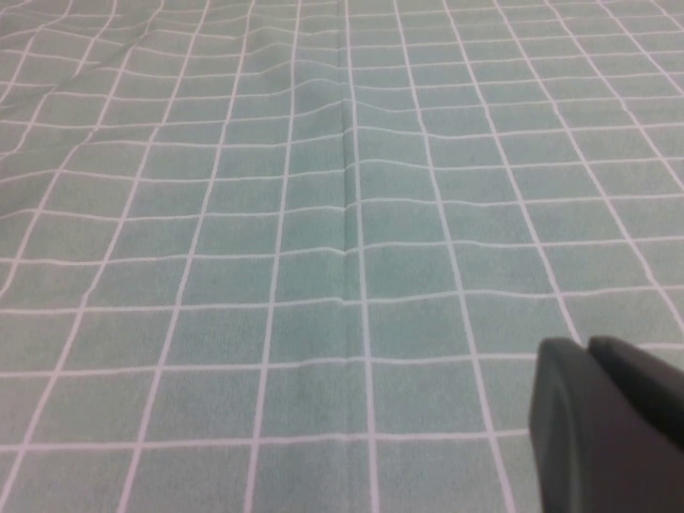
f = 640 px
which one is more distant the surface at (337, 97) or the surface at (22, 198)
surface at (337, 97)
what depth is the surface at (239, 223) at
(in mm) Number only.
373
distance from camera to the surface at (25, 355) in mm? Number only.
305
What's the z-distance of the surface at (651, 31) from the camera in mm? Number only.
528
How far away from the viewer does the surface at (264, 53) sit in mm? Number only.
537
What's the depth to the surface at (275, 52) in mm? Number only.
532
